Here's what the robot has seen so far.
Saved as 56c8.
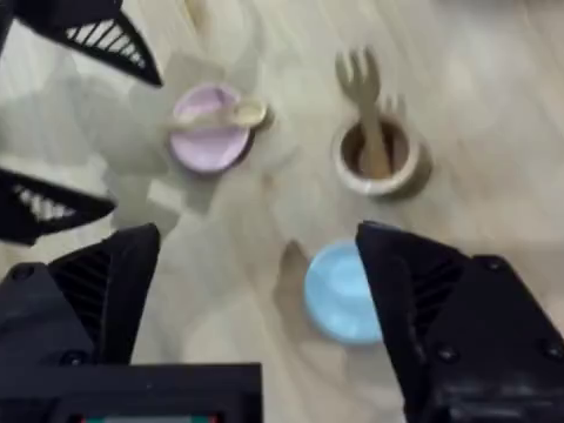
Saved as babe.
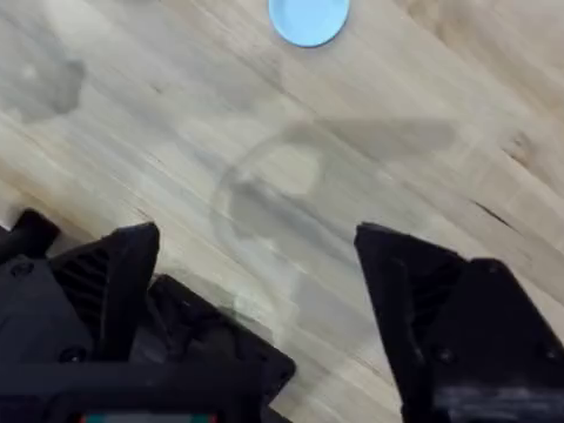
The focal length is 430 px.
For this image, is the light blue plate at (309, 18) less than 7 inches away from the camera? no
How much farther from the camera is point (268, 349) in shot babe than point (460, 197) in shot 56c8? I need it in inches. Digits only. 7.6
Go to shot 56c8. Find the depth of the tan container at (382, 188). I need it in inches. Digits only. 11.3
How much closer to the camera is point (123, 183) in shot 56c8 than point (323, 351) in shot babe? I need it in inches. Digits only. 4.7
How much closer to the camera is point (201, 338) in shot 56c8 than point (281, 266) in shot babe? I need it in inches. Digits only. 4.2
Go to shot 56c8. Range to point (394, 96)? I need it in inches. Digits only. 13.3
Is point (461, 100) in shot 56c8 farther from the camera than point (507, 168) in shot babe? no
